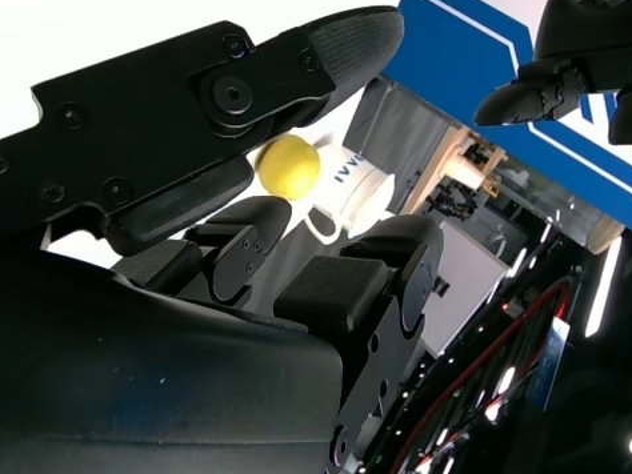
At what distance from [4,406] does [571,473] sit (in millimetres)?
3604

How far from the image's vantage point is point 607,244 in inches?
52.61

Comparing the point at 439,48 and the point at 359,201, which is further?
the point at 439,48

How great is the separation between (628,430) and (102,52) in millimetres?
3473

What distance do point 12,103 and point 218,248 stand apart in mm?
164

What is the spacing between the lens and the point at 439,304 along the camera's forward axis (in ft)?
5.180

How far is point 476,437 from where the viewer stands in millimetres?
4033

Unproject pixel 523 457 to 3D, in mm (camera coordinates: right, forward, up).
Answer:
(1376, 3472, -1464)

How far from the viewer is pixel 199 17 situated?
1.017 ft

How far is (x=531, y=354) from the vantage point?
4.267 metres

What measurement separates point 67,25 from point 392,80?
1051 mm

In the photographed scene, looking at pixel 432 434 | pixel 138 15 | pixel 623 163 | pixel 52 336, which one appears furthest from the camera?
pixel 432 434

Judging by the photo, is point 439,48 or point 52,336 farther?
point 439,48

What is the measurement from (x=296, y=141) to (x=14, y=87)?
11.48 inches

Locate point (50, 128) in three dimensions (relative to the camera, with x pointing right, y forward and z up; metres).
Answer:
(-0.037, 0.074, 0.015)

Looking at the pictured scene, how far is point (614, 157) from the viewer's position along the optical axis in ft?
3.348

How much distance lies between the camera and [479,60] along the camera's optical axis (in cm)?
107.8

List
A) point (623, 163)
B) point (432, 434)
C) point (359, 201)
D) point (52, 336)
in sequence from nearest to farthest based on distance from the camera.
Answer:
1. point (52, 336)
2. point (359, 201)
3. point (623, 163)
4. point (432, 434)

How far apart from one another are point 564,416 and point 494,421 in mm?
667

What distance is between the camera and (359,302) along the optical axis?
11.8 centimetres

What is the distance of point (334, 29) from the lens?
0.315ft

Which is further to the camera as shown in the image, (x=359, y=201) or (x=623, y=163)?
(x=623, y=163)

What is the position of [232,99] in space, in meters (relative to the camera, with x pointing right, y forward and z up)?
(-0.013, 0.085, 0.022)
